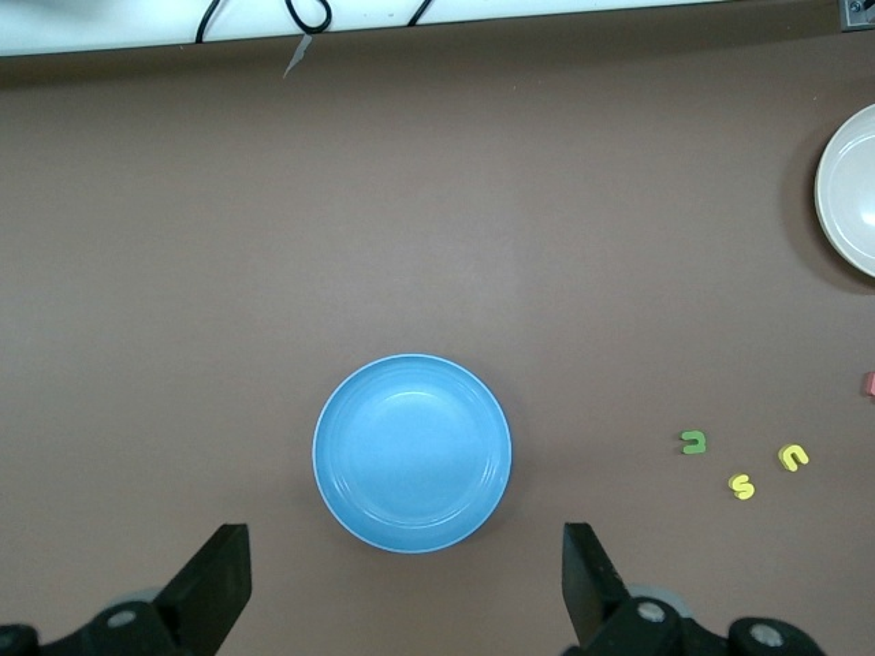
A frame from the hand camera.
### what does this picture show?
a blue plate on a brownish surface, with a few small letter-like pieces and part of a white dish off to the right.

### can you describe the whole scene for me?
a blue plate sits on a plain brownish surface, with dark gripper fingers reaching in from the bottom corners. to the right there are small green and yellow letter-like pieces, a bit of something pinkish red at the edge, and part of a white dish. along the top there's a bright white strip with some black cable.

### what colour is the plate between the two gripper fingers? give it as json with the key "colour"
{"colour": "blue"}

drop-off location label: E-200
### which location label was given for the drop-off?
it's E-200

### Along the gripper's forward direction, how far do the fingertips have left to the blue plate at [413, 454]?
14.8 in

